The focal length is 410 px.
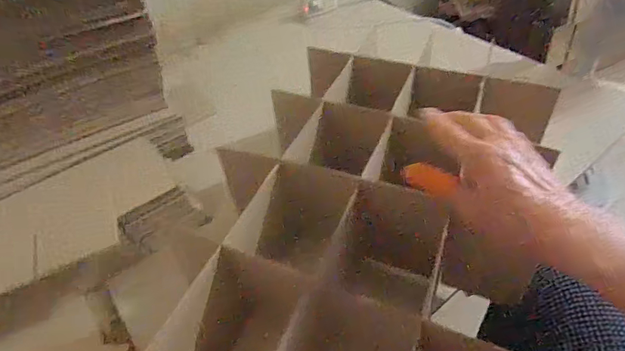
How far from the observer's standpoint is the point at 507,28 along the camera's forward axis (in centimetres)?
130.2

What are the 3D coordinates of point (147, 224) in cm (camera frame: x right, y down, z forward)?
(-21.5, 6.3, 54.9)

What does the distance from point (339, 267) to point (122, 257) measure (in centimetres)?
30.2

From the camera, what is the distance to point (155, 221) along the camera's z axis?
55.5 cm

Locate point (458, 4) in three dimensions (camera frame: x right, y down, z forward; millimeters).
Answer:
(498, -581, 1376)

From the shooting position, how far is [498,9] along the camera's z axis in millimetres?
1319

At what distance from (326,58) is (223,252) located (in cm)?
35.2

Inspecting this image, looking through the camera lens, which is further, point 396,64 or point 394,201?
point 396,64

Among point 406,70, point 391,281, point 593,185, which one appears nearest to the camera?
point 391,281

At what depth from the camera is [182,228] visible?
56.9 cm

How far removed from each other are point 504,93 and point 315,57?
272 millimetres

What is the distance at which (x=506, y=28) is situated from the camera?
51.50 inches

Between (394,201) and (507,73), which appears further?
(507,73)

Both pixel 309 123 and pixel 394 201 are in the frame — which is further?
pixel 309 123

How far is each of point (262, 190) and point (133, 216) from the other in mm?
210

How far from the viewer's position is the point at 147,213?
1.801 feet

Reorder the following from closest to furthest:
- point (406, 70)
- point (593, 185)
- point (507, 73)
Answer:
point (406, 70) < point (507, 73) < point (593, 185)

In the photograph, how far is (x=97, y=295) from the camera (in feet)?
1.737

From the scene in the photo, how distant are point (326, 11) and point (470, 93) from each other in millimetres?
561

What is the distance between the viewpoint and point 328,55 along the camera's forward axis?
613 millimetres

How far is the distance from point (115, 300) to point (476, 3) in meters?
1.351

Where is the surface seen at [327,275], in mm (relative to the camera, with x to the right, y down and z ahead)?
(14, 95, 398)

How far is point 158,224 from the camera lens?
1.826ft
